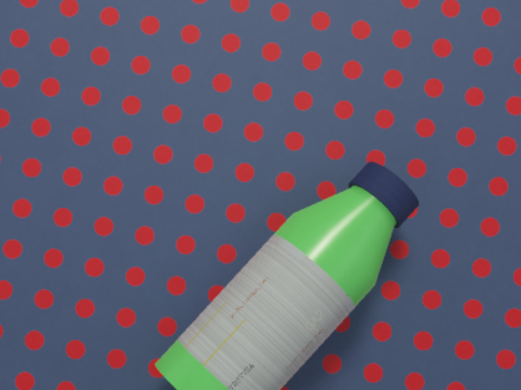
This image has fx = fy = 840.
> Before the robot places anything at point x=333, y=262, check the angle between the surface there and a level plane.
about 4°
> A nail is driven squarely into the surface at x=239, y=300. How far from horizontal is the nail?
about 48°
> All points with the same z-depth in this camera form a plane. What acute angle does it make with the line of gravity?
about 81°
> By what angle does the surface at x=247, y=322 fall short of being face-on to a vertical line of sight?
about 19°
